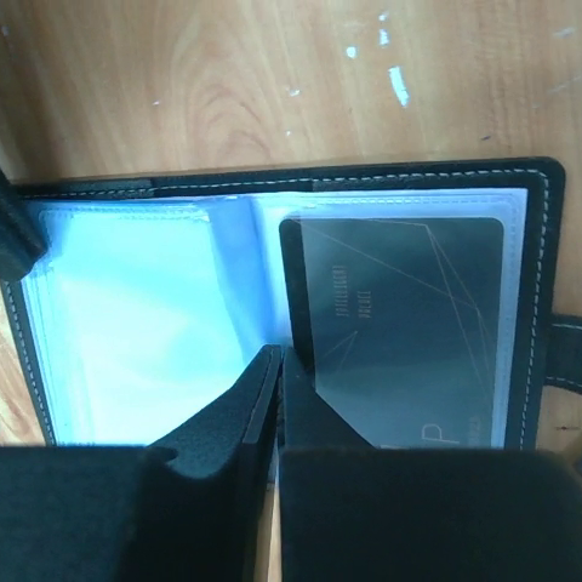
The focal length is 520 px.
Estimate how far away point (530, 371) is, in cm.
13.1
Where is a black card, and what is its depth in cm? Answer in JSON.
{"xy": [392, 278], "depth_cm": 13.2}
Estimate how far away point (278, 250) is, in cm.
13.8
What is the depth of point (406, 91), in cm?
11.9
